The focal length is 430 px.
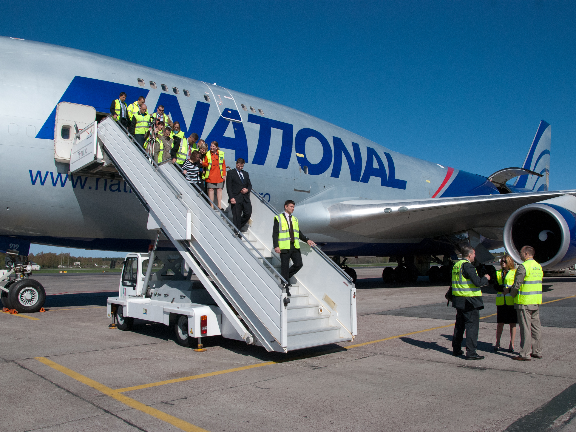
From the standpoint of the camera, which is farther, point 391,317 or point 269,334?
point 391,317

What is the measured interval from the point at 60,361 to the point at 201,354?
1.66 meters

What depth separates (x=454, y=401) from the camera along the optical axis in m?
3.72

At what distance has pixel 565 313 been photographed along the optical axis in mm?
8677

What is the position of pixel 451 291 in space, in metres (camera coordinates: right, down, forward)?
(2.09, 0.96, 5.48)

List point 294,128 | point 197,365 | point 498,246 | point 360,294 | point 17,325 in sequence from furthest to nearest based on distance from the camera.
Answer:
1. point 498,246
2. point 360,294
3. point 294,128
4. point 17,325
5. point 197,365

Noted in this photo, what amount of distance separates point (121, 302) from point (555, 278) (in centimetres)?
2233

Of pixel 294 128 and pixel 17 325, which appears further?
pixel 294 128

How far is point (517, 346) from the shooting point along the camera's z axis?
595 cm

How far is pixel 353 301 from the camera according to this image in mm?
5815

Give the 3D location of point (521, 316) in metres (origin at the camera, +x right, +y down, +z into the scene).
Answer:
(2.87, 1.23, 5.26)

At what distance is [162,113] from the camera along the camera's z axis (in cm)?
821

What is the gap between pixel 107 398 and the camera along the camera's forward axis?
3870 millimetres

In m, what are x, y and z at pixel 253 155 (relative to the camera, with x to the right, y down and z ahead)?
(-0.81, -1.43, 10.26)

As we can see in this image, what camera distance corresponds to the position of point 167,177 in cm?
689

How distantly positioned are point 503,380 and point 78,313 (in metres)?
8.80

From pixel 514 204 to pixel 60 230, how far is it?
11797 millimetres

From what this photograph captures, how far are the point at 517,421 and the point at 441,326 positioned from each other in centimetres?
458

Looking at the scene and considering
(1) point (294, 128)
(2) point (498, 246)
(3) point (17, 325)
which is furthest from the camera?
(2) point (498, 246)

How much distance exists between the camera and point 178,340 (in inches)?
245

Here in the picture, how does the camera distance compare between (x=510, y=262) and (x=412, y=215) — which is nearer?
(x=510, y=262)

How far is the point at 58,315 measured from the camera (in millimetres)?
9392

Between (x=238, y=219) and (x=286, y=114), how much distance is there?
5.28 meters
